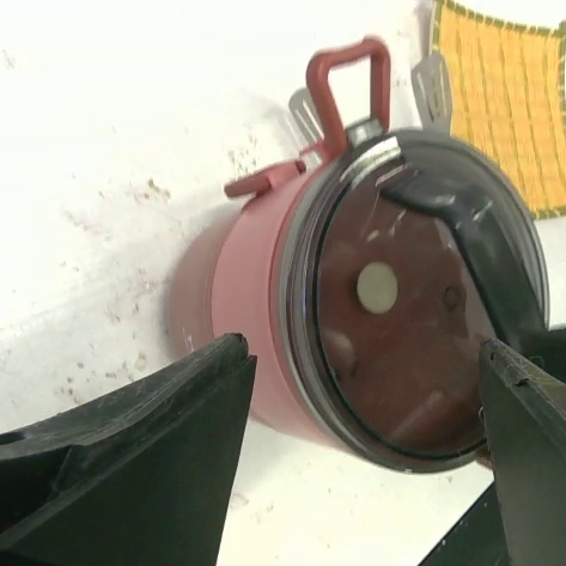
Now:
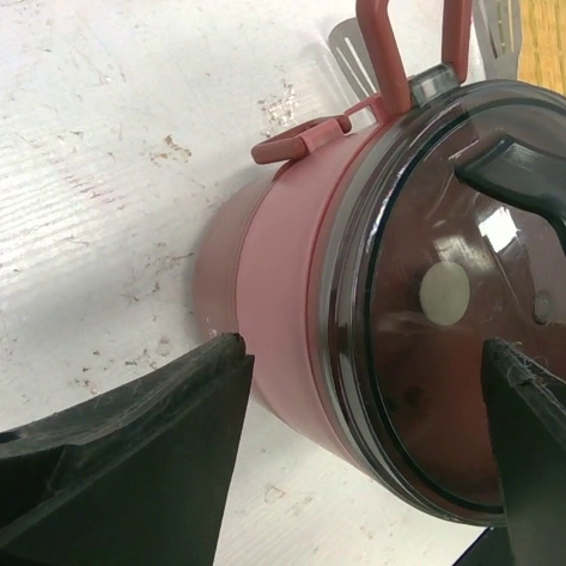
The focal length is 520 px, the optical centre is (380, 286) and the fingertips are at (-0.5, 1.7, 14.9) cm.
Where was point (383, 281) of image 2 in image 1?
[327, 278]
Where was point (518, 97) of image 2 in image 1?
[428, 141]
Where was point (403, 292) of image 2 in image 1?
[344, 287]
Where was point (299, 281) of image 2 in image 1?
[263, 289]
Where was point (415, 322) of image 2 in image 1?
[354, 311]
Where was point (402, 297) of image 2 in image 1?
[343, 291]
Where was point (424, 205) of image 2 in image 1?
[360, 219]
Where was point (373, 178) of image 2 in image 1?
[319, 198]
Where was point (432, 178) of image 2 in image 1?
[364, 198]
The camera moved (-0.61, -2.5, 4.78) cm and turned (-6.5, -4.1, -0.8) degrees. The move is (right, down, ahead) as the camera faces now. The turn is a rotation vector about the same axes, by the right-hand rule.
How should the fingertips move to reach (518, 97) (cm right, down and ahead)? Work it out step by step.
In image 1: (428, 141)
Lens distortion: small
With the camera's turn undone = (428, 141) rotated by (6.5, 4.1, 0.8) degrees = (471, 74)
Shift in x = 471 − 518 = -47 px
Pixels from centre = 471 − 380 = 91 px
Depth = (focal length × move right − pixels from centre × move ahead) / shift = (520 × (-0.61) − 91 × 4.78) / (-47) = (-317.2 − 434.98) / (-47) = -752.18 / (-47) = 16.0 cm
Right of the camera = (x − centre x) × depth / focal length = (518 − 380) × 16.0 / 520 = 4.2 cm
Down from the camera = (y − centre y) × depth / focal length = (97 − 286) × 16.0 / 520 = -5.8 cm
Offset = (right, down, depth) − fingertips = (4.2, -5.8, 16.0) − (-0.5, 1.7, 14.9) = (4.7, -7.5, 1.1) cm
Would the fingertips close on that exact spot? no
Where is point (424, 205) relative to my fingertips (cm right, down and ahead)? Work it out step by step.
In image 1: (360, 219)
Lens distortion: small
With the camera's turn undone = (360, 219) rotated by (6.5, 4.1, 0.8) degrees = (399, 158)
Shift in y = 158 − 205 = -47 px
Pixels from centre = 158 − 286 = -128 px
Depth = (focal length × move down − pixels from centre × move ahead) / shift = (520 × (-2.5) − (-128) × 4.78) / (-47) = (-1300 − (-611.84)) / (-47) = -688.16 / (-47) = 14.6 cm
Right of the camera = (x − centre x) × depth / focal length = (424 − 380) × 14.6 / 520 = 1.2 cm
Down from the camera = (y − centre y) × depth / focal length = (205 − 286) × 14.6 / 520 = -2.3 cm
Offset = (right, down, depth) − fingertips = (1.2, -2.3, 14.6) − (-0.5, 1.7, 14.9) = (1.7, -4.0, -0.3) cm
Would the fingertips close on that exact spot? no
